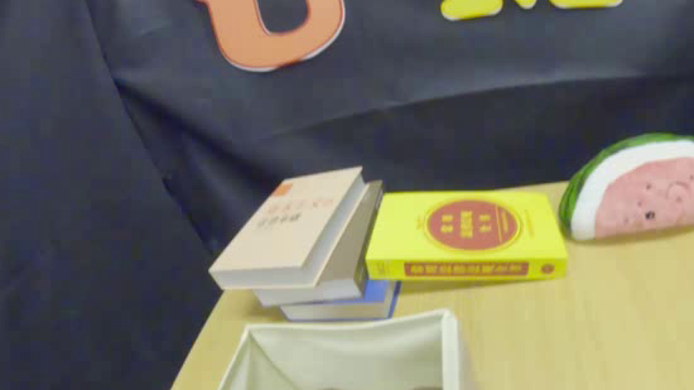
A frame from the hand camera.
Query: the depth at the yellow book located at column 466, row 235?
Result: approx. 52.2 centimeters
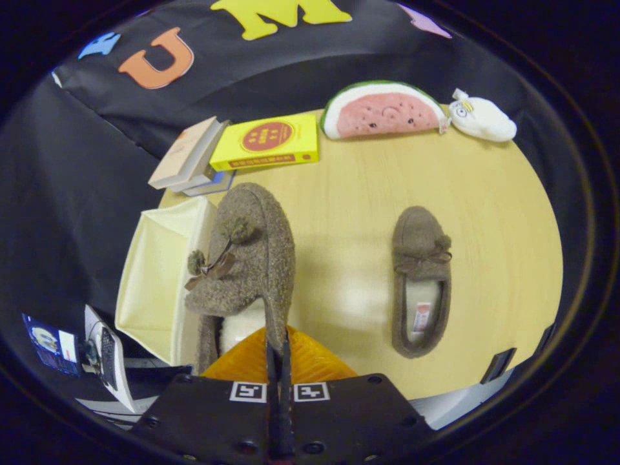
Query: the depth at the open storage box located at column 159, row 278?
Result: approx. 34.6 centimeters
